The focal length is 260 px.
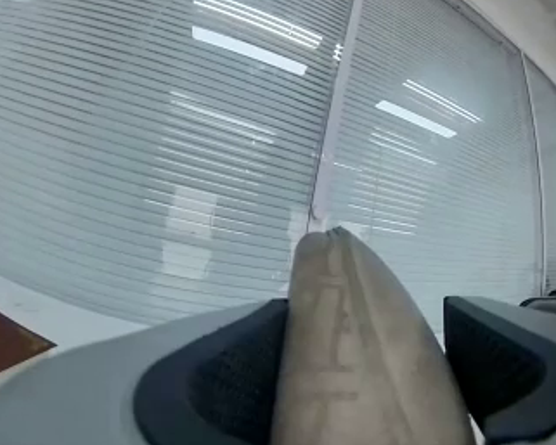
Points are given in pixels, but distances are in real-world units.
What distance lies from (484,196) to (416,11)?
83.5 cm

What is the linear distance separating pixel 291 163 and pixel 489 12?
4.913 feet

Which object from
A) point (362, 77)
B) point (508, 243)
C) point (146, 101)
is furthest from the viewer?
point (508, 243)

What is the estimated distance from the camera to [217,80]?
0.605 metres

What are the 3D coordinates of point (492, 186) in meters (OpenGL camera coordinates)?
(0.808, 0.115, -0.767)

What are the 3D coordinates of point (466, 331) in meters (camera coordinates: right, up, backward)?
(0.054, -0.037, -0.065)

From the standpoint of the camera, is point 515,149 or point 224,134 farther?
point 515,149

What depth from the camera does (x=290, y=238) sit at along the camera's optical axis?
0.612 metres

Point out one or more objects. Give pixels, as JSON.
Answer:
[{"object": "case", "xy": [359, 409]}]

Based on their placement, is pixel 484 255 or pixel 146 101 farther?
pixel 484 255

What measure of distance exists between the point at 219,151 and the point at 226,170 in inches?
1.84

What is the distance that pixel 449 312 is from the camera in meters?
0.076

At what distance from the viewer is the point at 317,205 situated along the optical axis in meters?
0.595

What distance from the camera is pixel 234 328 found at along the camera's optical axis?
77mm

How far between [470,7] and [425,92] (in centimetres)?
79.2

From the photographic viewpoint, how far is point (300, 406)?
70 millimetres

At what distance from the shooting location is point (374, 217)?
0.660 metres

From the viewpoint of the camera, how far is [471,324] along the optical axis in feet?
0.203
